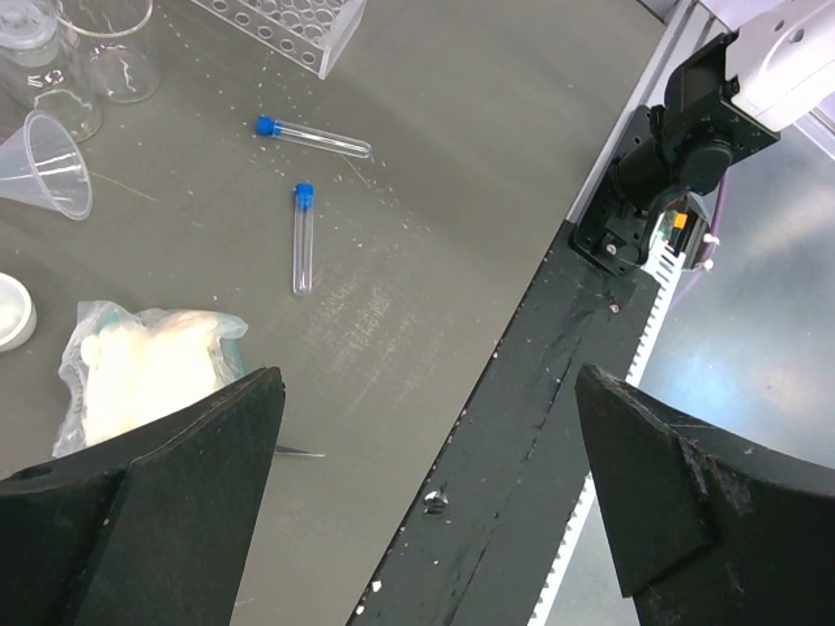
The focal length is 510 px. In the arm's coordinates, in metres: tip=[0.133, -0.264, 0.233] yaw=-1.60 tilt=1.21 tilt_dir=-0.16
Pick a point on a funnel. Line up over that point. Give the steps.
Funnel: pixel (42, 163)
Where the gripper would land: (324, 435)
Error right in the picture ≈ -0.179 m
Error up in the picture ≈ 0.144 m
Picture right, in the arm's axes = (cos(yaw), sin(yaw)) = (cos(-1.60), sin(-1.60)) = (-0.029, -1.000)
Picture up, in the arm's axes = (-sin(yaw), cos(yaw)) = (1.000, -0.029)
Move = error right × picture right + error up × picture up = -0.179 × (-0.029, -1.000) + 0.144 × (1.000, -0.029) = (0.149, 0.175) m
Goal = tip + move = (0.133, -0.264) + (0.149, 0.175) = (0.282, -0.089) m
Length of the move = √(0.149² + 0.175²) = 0.230 m
Lined up before the move (within 0.02 m)? 0.230 ≥ 0.02, so no
